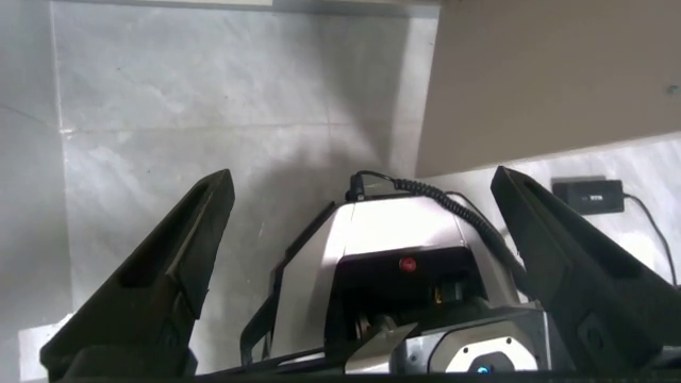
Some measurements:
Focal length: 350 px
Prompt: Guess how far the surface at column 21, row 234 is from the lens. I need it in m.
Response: 0.581 m.

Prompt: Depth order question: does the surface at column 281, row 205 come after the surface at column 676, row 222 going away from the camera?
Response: No.

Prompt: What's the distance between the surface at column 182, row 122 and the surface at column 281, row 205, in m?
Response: 0.287 m.

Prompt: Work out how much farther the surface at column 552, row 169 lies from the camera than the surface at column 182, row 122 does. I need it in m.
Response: 0.231 m.

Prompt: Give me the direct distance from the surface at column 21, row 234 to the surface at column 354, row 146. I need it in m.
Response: 0.666 m.

